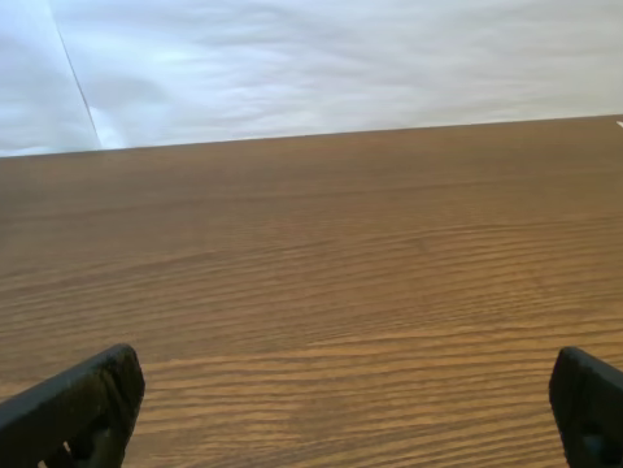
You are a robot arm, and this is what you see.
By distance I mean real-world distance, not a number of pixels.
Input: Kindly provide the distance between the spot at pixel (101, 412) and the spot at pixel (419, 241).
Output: The distance is about 34.7 centimetres.
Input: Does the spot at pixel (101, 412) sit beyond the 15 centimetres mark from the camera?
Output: No.
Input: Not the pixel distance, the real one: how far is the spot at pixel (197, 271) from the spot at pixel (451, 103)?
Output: Close to 44.1 centimetres.
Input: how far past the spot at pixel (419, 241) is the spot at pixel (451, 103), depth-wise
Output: 20.9 centimetres, approximately.
